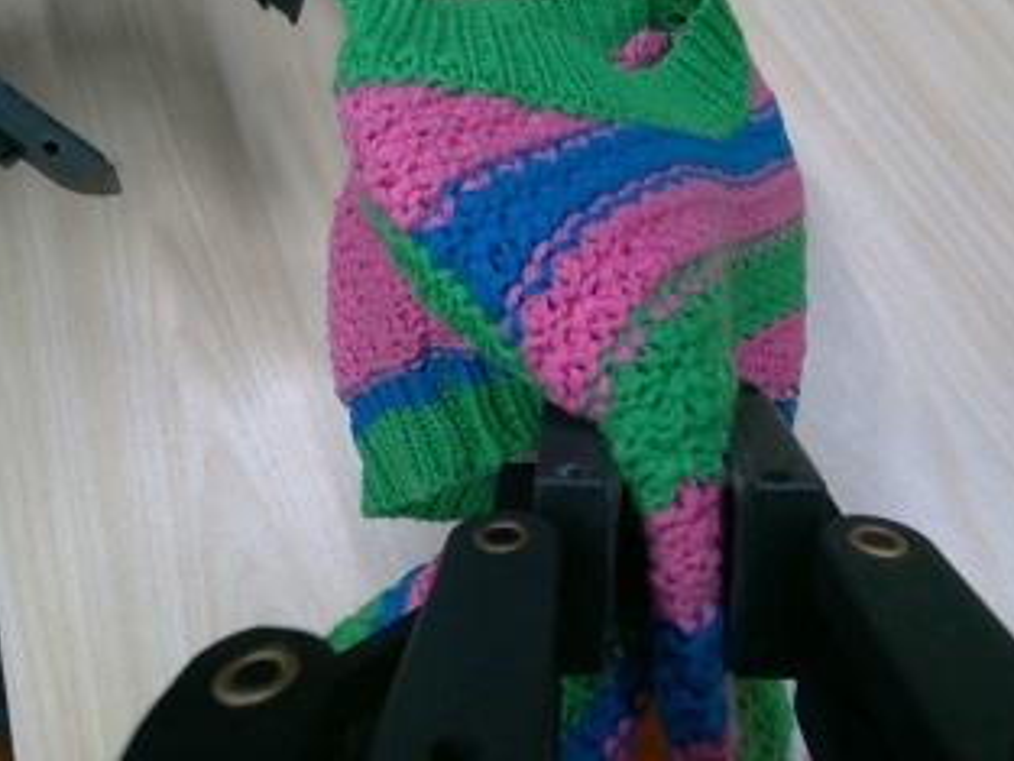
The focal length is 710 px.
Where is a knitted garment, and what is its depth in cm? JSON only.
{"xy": [568, 228], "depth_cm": 8.8}
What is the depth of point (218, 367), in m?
0.217
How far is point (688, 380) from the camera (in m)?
0.083
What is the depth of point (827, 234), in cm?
21.3
